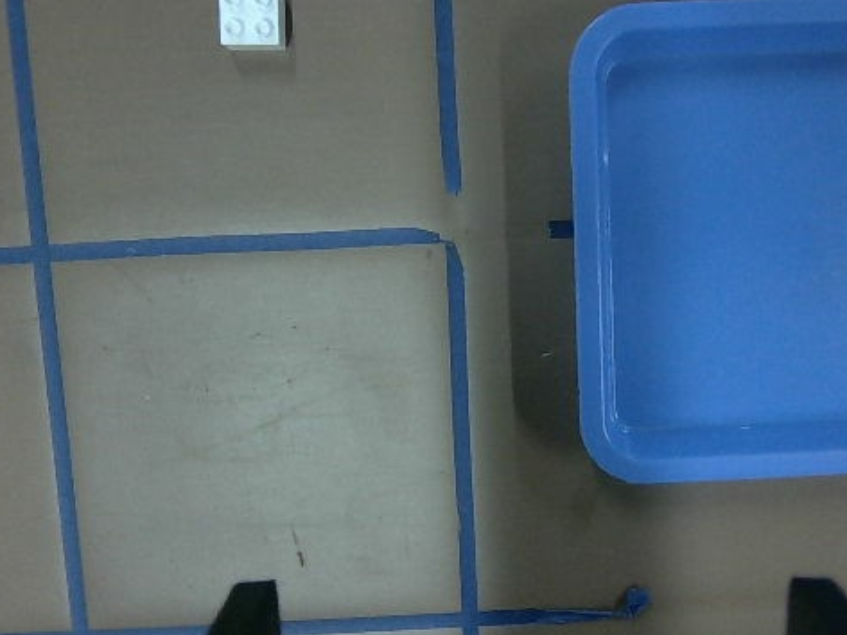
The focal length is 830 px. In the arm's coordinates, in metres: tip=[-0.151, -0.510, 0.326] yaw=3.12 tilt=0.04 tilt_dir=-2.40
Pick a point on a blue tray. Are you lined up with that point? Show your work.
Blue tray: pixel (810, 171)
Spot straight below the gripper: (482, 338)
Gap right in the picture ≈ 0.192 m
Gap up in the picture ≈ 0.094 m
Picture right, in the arm's axes = (cos(yaw), sin(yaw)) = (cos(3.12), sin(3.12)) = (-1.000, 0.022)
Picture up, in the arm's axes = (-sin(yaw), cos(yaw)) = (-0.022, -1.000)
Move = gap right × picture right + gap up × picture up = 0.192 × (-1.000, 0.022) + 0.094 × (-0.022, -1.000) = (-0.194, -0.090) m
Target = tip + move = (-0.151, -0.510) + (-0.194, -0.090) = (-0.345, -0.600) m
Distance to move = √((-0.194)² + (-0.090)²) = 0.214 m
Lined up (within 0.02 m)? 0.214 ≥ 0.02, so no
